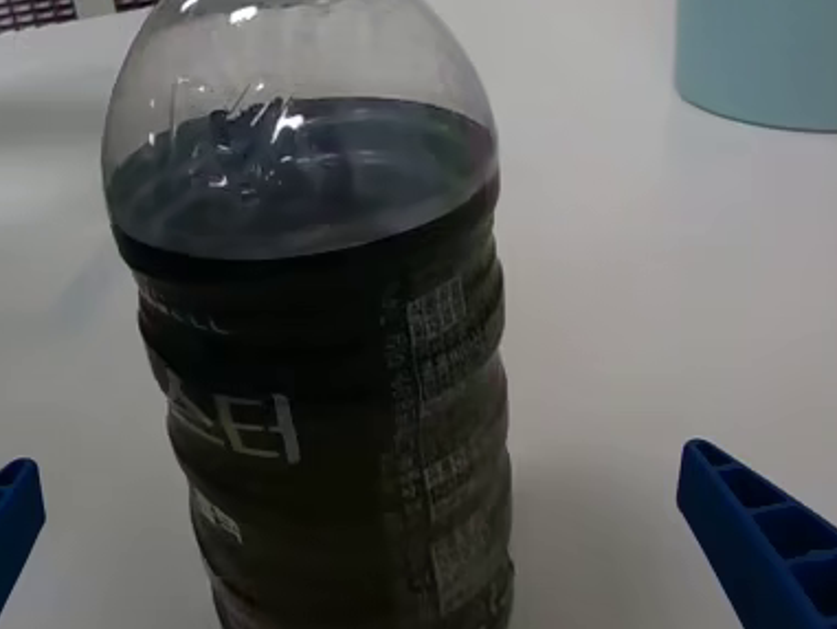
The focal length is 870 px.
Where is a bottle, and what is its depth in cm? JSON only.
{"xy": [304, 196], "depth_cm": 12.4}
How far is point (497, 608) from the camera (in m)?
0.184
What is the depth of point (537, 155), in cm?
43.8
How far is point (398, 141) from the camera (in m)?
0.129
